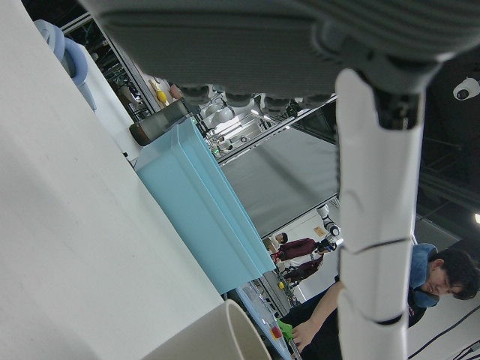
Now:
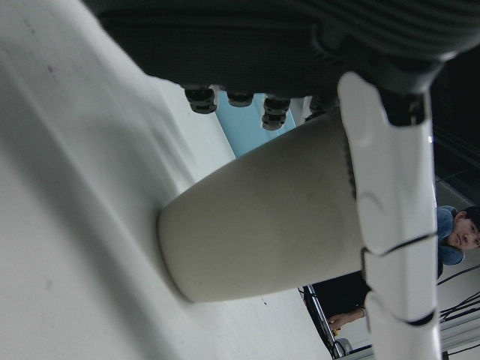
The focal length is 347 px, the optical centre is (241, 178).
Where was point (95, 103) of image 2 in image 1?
[14, 338]
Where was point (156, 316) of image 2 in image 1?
out of view
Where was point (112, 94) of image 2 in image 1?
[36, 309]
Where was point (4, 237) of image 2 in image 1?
out of view
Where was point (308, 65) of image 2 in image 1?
on the gripper
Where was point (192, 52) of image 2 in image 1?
on the gripper
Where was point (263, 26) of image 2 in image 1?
on the gripper
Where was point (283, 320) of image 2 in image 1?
out of view
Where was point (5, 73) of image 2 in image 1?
out of view
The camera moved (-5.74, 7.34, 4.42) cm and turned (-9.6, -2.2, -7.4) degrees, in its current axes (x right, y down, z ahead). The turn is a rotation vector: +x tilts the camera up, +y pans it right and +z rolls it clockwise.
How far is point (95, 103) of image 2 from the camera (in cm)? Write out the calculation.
Same point in image 1: (14, 338)
Lens distortion: small
With the camera's turn undone = (14, 338) rotated by (9.6, 2.2, 7.4) degrees = (30, 243)
Disparity in y = 243 − 103 = 140 px
Pixels from centre = 243 − 178 = 65 px
Depth = (focal length × move down − pixels from centre × move ahead) / disparity = (347 × 7.34 − 65 × 4.42) / 140 = (2546.98 − 287.3) / 140 = 2259.68 / 140 = 16.1 cm
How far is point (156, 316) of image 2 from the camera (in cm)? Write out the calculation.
Same point in image 1: out of view, so can't triangulate
Depth by eye ≈ 13.7 cm
